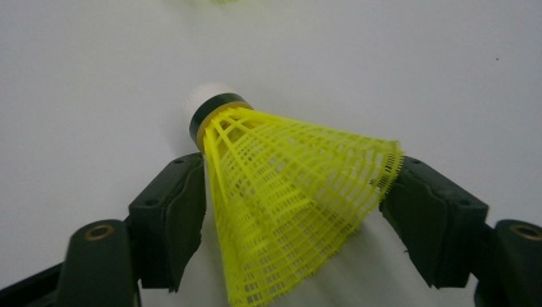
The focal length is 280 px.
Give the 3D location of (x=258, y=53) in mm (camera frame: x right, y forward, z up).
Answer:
(-6, 152, 55)

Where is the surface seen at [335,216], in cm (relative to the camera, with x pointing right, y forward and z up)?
(2.5, 10.6, -2.4)

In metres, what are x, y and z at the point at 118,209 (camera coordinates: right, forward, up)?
(-0.060, 0.109, -0.022)

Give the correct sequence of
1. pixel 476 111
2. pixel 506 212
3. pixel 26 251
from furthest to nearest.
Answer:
pixel 476 111 > pixel 506 212 > pixel 26 251

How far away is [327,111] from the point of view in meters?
0.14

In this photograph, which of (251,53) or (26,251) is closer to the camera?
(26,251)

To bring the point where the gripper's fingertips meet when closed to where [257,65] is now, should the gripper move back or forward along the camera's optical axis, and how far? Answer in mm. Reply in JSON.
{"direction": "forward", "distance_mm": 35}

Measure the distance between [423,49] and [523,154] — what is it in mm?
76

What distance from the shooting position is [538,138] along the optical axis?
14.0 cm

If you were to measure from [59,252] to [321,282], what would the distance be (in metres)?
0.10

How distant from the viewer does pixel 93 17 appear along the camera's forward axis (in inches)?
6.07

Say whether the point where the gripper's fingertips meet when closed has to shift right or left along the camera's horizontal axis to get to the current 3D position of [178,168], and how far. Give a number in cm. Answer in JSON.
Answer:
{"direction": "left", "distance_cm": 3.6}

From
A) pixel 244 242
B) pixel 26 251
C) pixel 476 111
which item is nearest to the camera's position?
pixel 244 242

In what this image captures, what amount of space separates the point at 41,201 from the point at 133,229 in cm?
7.4

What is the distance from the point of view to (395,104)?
14.3 centimetres

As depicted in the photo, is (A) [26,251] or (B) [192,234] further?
(A) [26,251]

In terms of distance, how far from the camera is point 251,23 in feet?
0.53

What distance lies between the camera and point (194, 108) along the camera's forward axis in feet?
0.30

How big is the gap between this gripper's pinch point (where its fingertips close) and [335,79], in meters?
0.06

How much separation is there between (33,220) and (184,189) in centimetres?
7.6

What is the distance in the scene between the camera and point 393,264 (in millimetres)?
107

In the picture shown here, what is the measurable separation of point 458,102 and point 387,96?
39mm

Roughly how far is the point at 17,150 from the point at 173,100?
0.07m

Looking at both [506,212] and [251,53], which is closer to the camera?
[506,212]

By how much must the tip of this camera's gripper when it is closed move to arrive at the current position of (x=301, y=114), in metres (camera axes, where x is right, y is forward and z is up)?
(0.006, 0.023, 0.025)

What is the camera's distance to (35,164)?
0.375 feet

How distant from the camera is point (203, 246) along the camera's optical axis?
0.347ft
